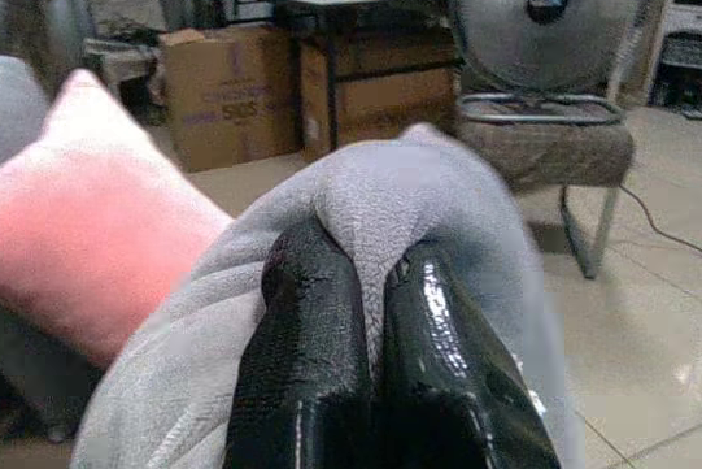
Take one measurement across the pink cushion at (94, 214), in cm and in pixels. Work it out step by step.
Physical size ≈ 23.7 cm
Endpoints: (2, 304), (159, 152)
Size in pixels = √((159 - 2)² + (304 - 152)²) = 219 px
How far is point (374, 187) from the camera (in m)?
0.09
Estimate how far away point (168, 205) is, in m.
0.59
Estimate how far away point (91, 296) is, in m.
0.49
